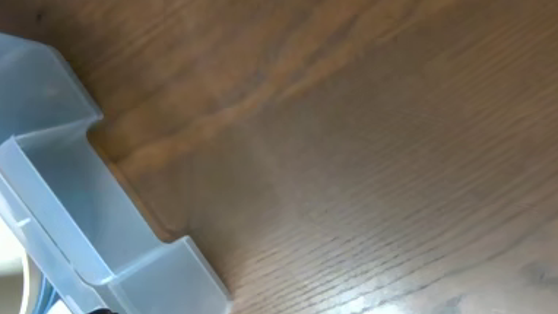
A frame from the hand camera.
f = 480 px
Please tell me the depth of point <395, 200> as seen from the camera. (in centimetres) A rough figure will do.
32cm
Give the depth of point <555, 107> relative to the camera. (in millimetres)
283mm
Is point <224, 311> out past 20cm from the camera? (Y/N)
Y
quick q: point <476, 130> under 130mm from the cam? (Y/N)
N
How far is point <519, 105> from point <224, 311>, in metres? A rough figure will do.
0.25m
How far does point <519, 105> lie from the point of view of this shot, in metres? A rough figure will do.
0.29m
